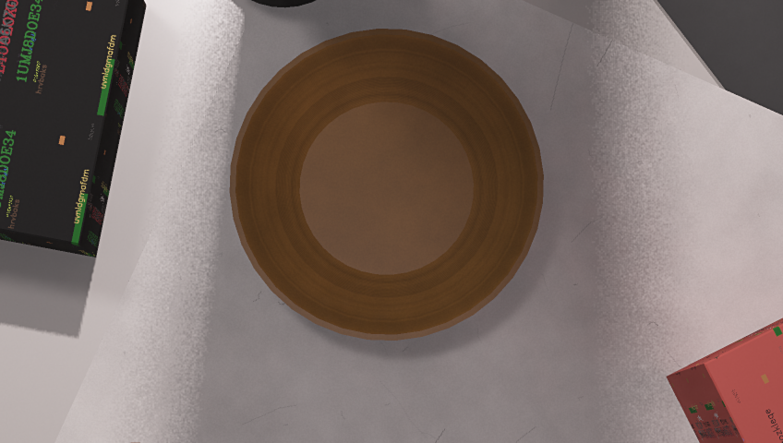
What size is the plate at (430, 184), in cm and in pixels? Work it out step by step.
Real size ≈ 15.7 cm
Endpoints: (230, 184), (543, 184)
Apparent size = 543 - 230 = 313 px
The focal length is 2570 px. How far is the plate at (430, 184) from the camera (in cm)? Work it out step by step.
Depth = focal length * real size / apparent size = 2570 * 15.7 / 313 = 128.9 cm
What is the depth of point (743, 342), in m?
1.160
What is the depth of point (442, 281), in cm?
129.6
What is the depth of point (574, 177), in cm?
131.2
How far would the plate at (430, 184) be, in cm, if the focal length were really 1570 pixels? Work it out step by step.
Depth = focal length * real size / apparent size = 1570 * 15.7 / 313 = 78.8 cm
